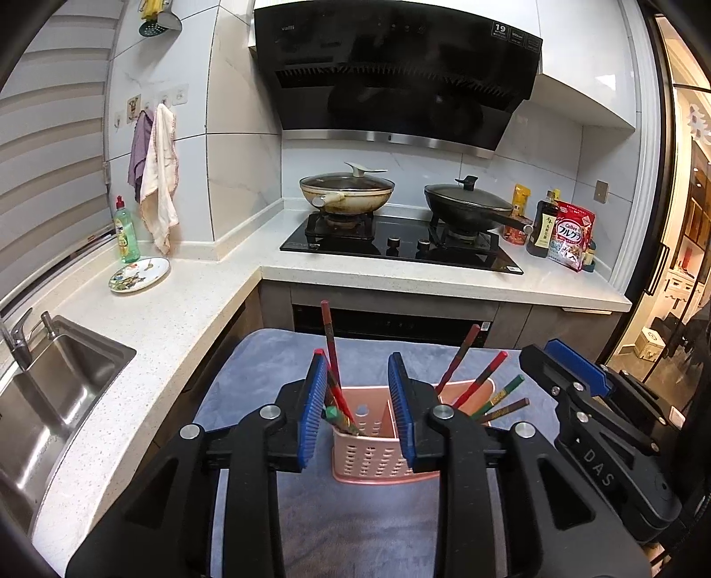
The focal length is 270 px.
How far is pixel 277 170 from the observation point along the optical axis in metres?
1.080

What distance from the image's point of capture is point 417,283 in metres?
0.681

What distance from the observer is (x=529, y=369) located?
0.137m

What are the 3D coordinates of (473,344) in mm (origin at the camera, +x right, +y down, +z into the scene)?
(366, 175, 788)

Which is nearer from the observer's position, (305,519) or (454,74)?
(305,519)

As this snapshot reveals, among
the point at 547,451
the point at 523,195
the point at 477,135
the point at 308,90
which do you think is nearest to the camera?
the point at 547,451

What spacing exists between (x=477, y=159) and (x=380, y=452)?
3.878 ft

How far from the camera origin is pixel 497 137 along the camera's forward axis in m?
0.861

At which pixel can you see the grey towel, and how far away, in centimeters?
(267, 356), 49.0 centimeters

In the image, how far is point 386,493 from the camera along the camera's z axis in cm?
28.4

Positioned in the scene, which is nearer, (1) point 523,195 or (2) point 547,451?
(2) point 547,451

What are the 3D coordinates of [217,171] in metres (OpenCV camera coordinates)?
(-0.379, -0.318, 0.627)

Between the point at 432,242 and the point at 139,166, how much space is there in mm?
952

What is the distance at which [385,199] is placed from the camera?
2.793ft

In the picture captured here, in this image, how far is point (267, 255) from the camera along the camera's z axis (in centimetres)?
74.8

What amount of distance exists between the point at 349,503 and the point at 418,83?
3.586ft

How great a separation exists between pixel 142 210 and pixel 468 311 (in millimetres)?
966

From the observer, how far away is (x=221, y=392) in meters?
0.401
